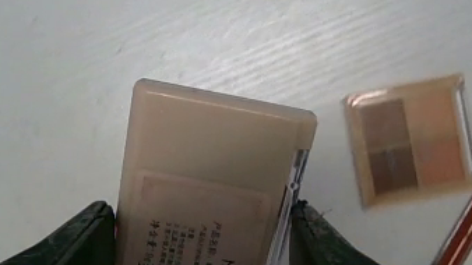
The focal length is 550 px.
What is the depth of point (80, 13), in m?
0.330
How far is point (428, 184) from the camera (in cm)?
31.7
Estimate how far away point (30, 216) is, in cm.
33.9
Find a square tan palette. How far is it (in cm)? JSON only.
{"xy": [411, 141], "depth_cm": 31.7}
